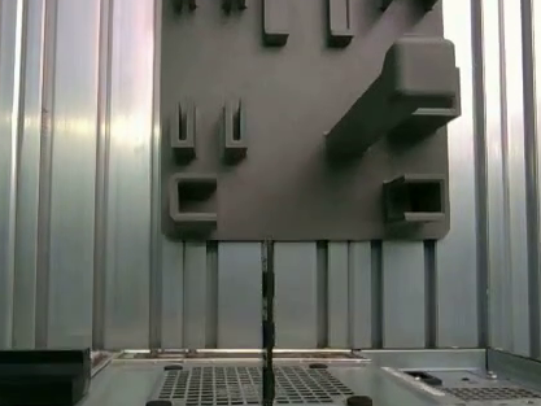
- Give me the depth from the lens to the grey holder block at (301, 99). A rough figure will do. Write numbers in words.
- thirty-eight centimetres
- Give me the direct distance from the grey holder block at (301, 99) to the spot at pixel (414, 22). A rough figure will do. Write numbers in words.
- ten centimetres
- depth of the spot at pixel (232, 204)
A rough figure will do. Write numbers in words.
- thirty-six centimetres
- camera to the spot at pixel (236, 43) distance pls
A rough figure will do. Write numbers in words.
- thirty-eight centimetres
